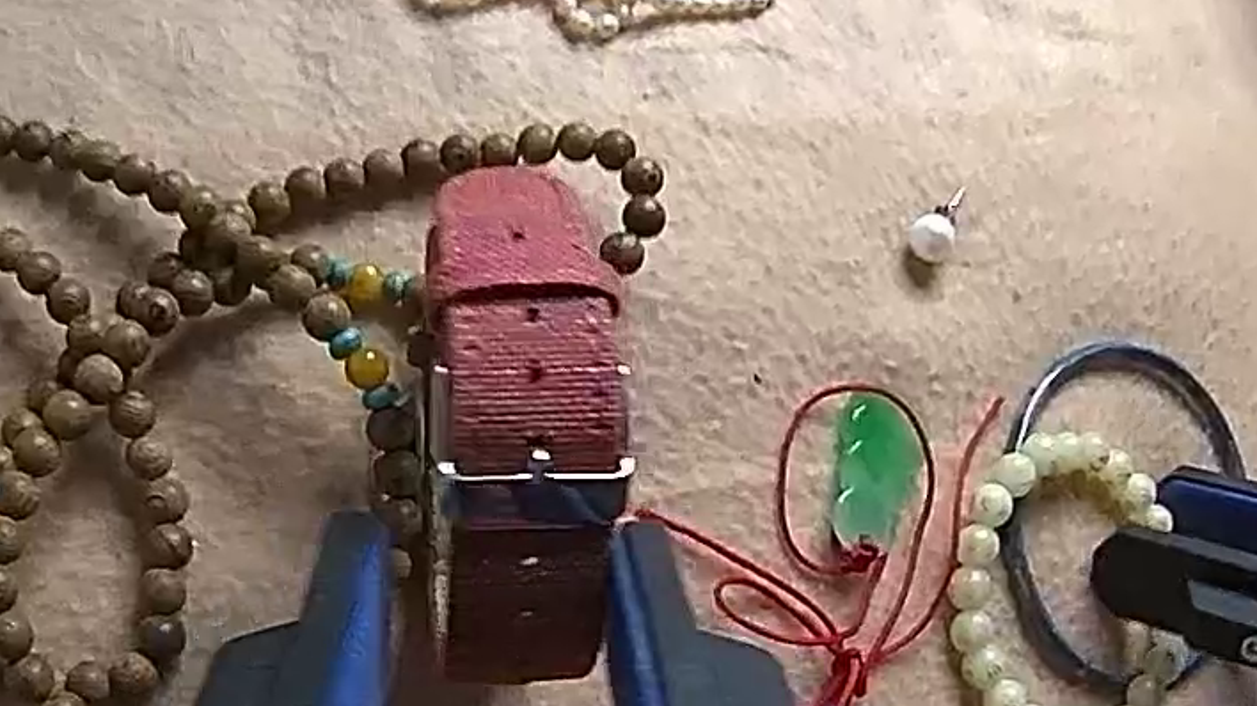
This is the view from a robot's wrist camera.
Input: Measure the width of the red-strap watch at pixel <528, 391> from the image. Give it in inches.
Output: 0.8in
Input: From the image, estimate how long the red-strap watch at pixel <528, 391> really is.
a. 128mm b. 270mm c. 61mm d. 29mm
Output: c. 61mm
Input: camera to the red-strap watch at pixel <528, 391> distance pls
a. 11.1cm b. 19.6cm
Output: a. 11.1cm
